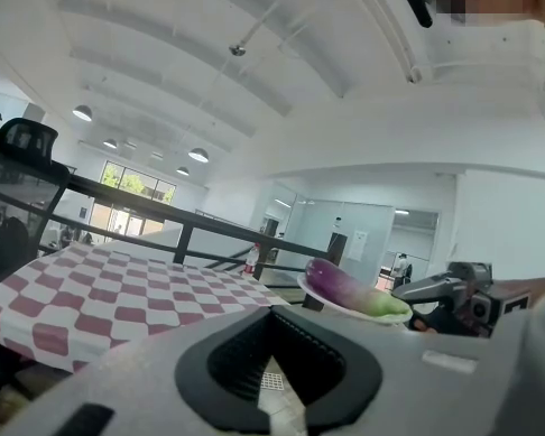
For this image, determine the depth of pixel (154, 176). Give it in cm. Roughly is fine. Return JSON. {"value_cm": 558}
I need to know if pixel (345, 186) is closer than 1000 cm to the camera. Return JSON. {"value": true}
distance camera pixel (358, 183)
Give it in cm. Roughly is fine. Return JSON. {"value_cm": 391}
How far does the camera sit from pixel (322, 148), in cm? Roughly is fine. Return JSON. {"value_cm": 269}
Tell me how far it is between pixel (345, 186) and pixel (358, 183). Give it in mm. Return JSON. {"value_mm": 477}
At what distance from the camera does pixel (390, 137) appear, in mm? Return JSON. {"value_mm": 1858}
